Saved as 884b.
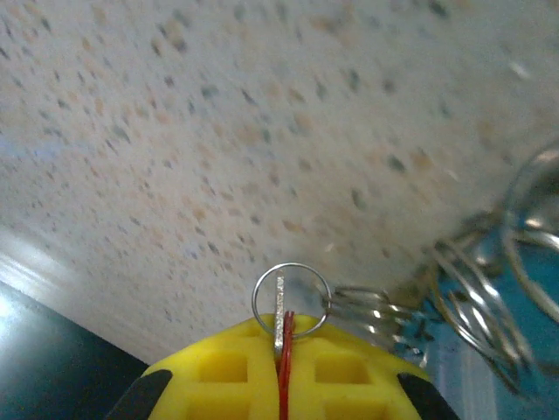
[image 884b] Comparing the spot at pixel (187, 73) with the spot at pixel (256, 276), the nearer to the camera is the spot at pixel (187, 73).
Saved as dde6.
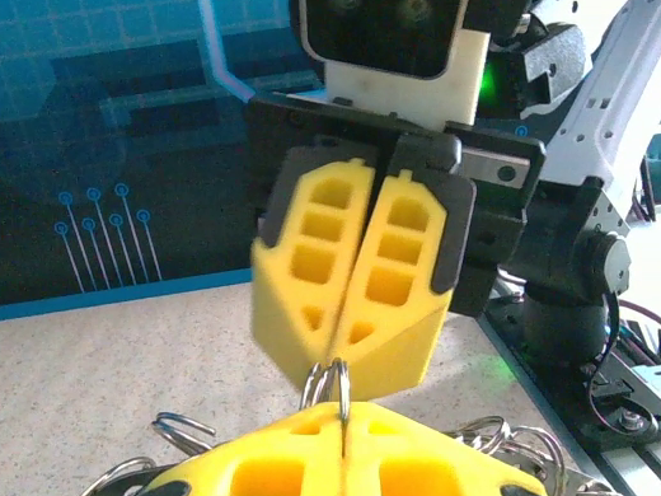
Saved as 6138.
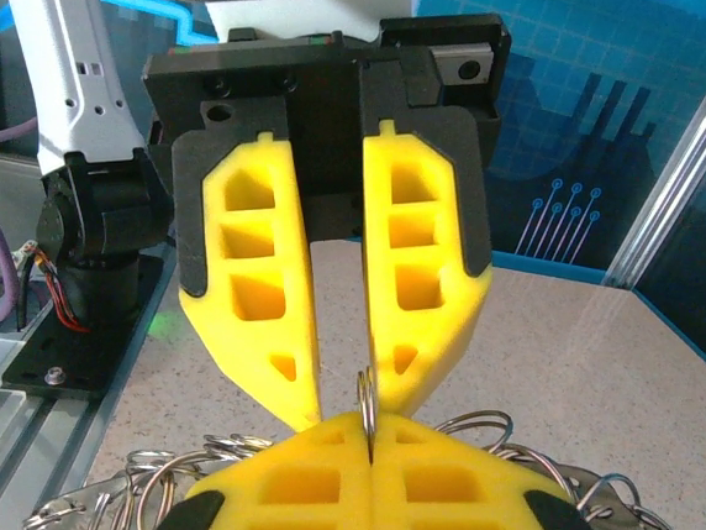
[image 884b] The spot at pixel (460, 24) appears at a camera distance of 4 cm.
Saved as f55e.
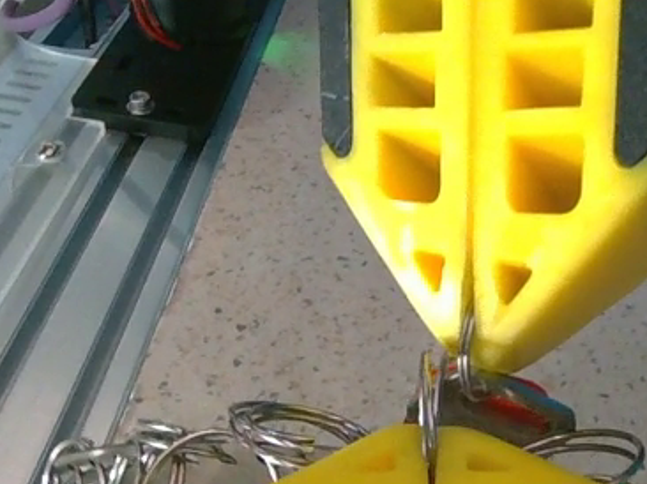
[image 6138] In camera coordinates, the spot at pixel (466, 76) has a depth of 13 cm.
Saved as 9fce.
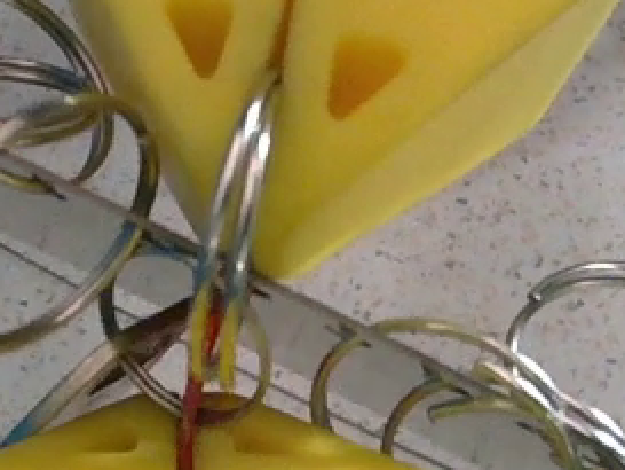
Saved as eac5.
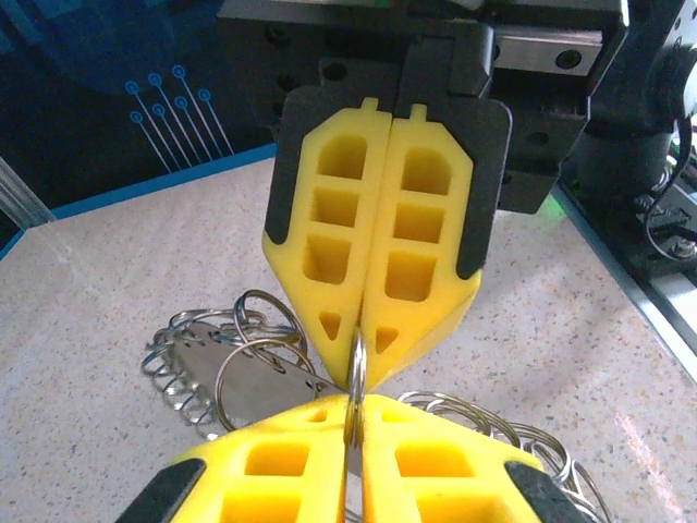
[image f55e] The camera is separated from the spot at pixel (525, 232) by 9 cm.
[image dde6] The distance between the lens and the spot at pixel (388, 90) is 16 cm.
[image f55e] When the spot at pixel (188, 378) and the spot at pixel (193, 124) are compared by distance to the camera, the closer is the spot at pixel (188, 378).
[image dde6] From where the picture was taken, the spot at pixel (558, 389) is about 37 cm away.
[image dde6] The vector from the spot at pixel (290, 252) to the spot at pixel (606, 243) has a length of 28 cm.
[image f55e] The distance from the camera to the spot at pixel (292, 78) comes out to 41 cm.
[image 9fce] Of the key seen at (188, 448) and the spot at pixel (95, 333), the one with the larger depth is the spot at pixel (95, 333).
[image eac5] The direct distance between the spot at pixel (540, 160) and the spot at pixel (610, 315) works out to 20 cm.
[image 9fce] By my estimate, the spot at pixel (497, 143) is 8 cm from the camera.
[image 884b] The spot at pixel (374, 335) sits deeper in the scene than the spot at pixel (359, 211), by 3 cm.
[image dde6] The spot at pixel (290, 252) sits 13 cm from the camera.
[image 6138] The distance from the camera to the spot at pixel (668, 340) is 68 cm.
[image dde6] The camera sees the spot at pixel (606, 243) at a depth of 32 cm.
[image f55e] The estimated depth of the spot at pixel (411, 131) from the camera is 10 cm.
